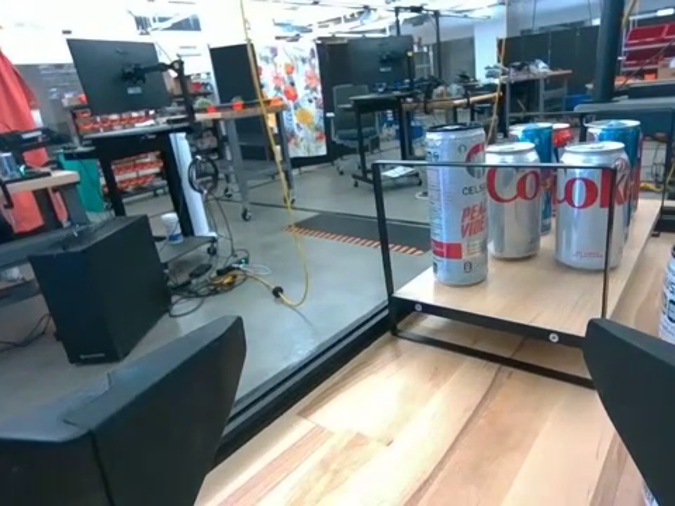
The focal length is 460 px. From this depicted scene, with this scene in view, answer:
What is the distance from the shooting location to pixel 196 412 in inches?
3.32

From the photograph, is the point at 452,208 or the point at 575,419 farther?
the point at 452,208

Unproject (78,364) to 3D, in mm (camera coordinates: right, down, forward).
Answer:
(-1132, 491, 2078)

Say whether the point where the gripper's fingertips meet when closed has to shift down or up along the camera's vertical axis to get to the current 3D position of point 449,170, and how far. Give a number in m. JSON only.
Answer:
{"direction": "up", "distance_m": 0.098}

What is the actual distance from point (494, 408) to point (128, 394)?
0.319 meters

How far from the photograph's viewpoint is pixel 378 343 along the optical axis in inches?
17.65

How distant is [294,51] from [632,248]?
4645 mm

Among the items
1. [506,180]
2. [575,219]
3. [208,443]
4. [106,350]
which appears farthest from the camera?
[106,350]

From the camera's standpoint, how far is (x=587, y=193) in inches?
16.57

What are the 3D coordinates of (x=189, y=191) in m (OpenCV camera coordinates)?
(-0.883, -0.368, 2.820)

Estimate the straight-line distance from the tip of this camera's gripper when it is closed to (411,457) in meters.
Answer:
0.230

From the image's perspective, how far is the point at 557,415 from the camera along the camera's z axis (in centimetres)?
31.7

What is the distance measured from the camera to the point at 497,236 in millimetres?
497

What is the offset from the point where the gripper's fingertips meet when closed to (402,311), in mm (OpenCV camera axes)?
(50, 41, 364)

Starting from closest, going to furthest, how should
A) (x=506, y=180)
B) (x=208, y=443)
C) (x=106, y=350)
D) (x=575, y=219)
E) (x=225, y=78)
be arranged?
(x=208, y=443) < (x=575, y=219) < (x=506, y=180) < (x=106, y=350) < (x=225, y=78)

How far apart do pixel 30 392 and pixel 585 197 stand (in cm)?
219.6

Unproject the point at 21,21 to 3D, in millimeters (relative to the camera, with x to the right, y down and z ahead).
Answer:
(-2352, -1734, 3607)

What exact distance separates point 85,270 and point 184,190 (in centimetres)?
100.8

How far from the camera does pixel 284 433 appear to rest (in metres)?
0.347

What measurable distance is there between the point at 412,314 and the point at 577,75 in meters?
4.301

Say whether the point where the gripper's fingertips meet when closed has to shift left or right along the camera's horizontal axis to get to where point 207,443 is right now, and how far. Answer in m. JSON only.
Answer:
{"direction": "left", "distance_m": 0.044}

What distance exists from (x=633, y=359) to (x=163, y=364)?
0.088 m

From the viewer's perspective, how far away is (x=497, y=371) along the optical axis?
14.85 inches

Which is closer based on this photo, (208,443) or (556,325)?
(208,443)

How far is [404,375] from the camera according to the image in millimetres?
392

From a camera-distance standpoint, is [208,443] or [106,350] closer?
[208,443]

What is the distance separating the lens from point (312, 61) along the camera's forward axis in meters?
4.617
